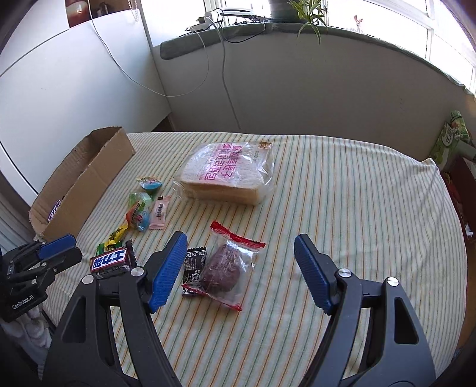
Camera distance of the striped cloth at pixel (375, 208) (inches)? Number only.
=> 6.9
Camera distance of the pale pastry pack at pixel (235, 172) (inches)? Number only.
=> 7.7
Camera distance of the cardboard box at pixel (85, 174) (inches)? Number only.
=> 8.4
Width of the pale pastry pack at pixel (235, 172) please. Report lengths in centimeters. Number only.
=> 11.2
